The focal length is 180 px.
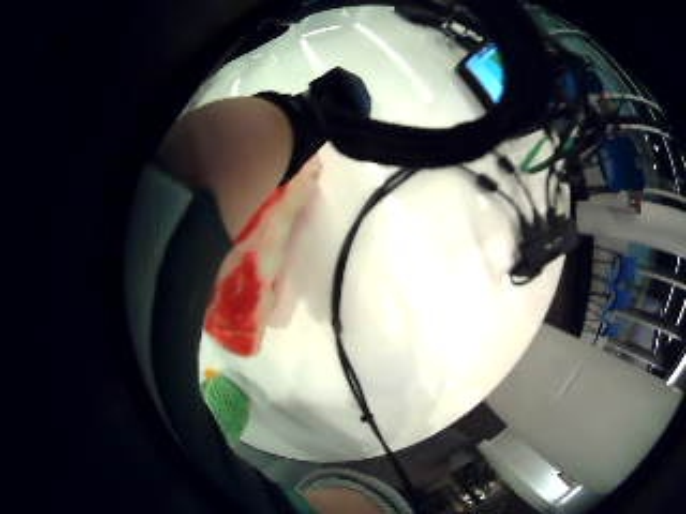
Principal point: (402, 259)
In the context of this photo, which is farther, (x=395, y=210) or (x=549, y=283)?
(x=549, y=283)

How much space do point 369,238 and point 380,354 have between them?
115 millimetres

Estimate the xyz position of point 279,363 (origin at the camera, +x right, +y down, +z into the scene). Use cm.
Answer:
(-12.2, 10.4, 12.6)

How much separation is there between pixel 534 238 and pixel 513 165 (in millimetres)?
106

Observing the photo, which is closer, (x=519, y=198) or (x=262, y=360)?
(x=262, y=360)

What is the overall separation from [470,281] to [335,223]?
0.499 ft

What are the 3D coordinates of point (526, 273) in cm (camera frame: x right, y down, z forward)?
(16.2, 1.8, 19.2)

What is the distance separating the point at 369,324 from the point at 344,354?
3.9 centimetres

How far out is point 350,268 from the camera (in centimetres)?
14.4

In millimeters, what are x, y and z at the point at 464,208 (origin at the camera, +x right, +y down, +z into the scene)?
(66, -54, 176)

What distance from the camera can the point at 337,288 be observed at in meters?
0.134

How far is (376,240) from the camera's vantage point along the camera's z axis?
0.491 ft

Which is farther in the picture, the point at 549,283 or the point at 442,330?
the point at 549,283

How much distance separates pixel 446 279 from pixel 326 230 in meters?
0.124

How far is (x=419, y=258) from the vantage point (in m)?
0.164

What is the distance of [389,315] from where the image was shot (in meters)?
0.160

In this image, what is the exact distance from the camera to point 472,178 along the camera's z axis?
0.176 m

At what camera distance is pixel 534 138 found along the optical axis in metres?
0.201

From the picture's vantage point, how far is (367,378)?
0.159 meters

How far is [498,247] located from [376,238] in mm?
151

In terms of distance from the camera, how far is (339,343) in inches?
5.57
